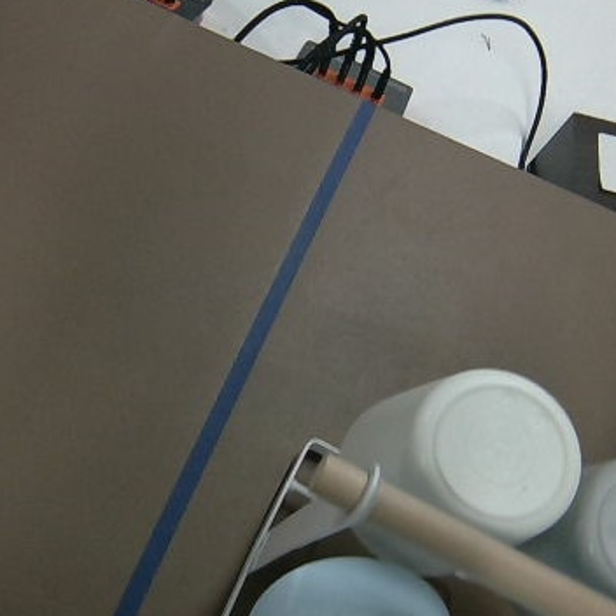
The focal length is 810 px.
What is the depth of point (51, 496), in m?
0.392
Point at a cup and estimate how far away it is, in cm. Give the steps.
Location: (480, 441)
Edge pixels: (390, 397), (575, 489)
Span in pixels = √((575 − 390)² + (489 − 397)²) = 207 px
True span ≈ 7.2 cm
Depth = focal length × true span / span in pixels = 810 × 7.2 / 207 = 28.2 cm
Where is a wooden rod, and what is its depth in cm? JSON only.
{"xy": [494, 564], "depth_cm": 23.2}
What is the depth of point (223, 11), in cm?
64.7
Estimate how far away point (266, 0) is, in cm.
66.1
